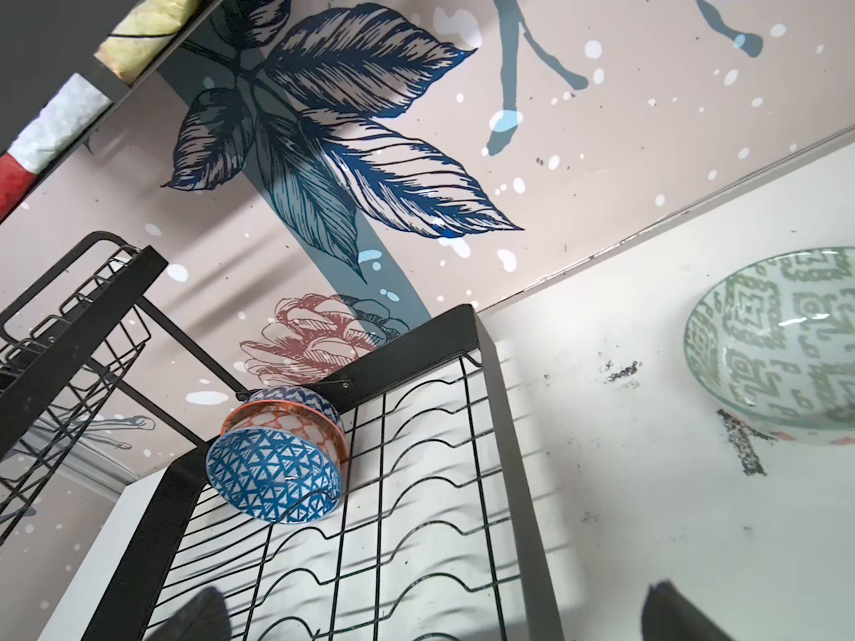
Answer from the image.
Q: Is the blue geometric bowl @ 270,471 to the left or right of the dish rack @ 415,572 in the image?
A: left
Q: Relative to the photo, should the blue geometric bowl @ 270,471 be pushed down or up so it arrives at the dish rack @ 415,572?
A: down
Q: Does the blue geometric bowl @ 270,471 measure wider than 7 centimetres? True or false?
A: true
